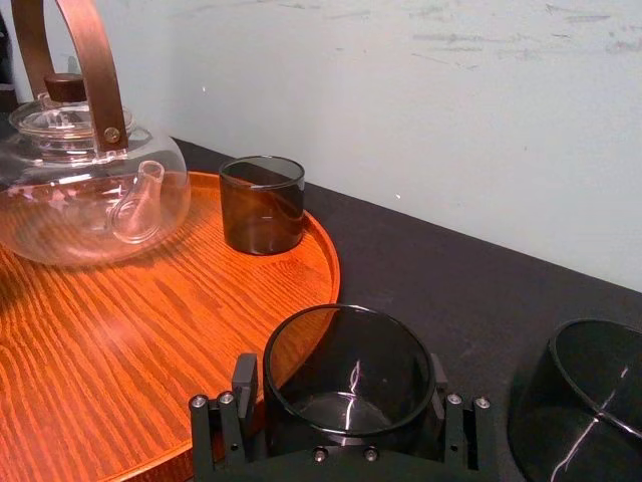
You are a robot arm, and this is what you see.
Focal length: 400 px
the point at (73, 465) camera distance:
16.6 centimetres.
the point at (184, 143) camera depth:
57.2 centimetres.
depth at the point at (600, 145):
29.2 centimetres.
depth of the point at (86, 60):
22.6 centimetres.
